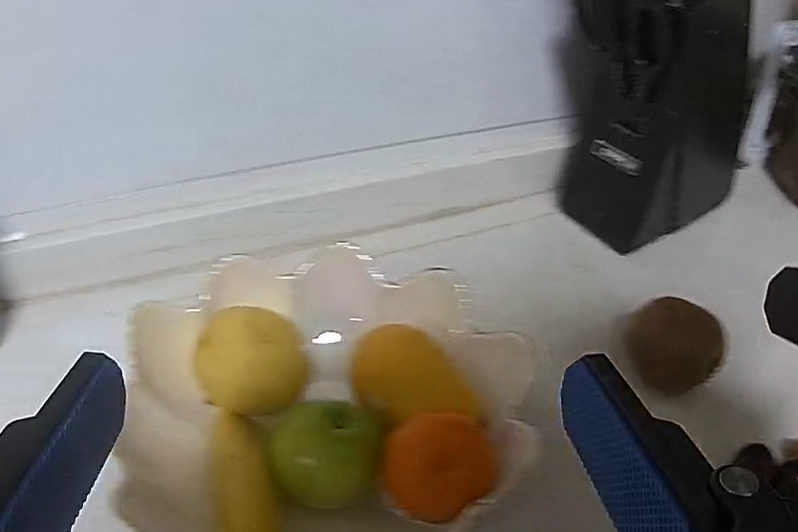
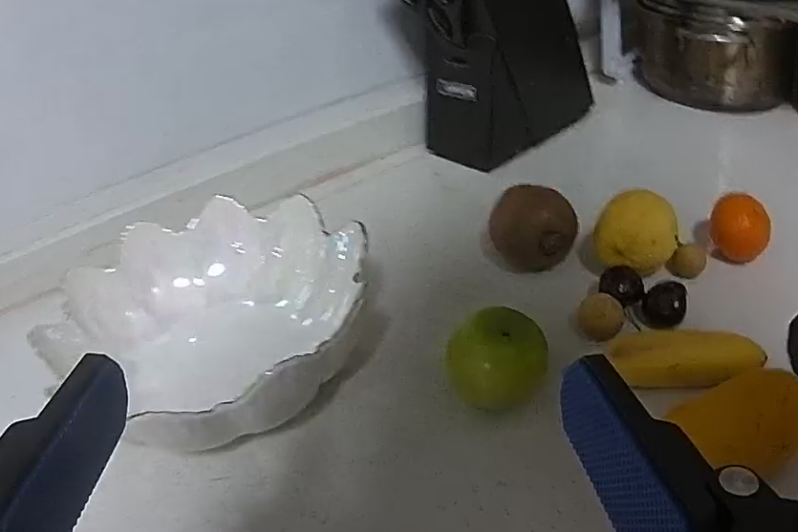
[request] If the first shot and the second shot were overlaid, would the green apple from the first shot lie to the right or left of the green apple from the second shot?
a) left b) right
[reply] a
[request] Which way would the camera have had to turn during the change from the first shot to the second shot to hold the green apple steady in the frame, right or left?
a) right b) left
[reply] a
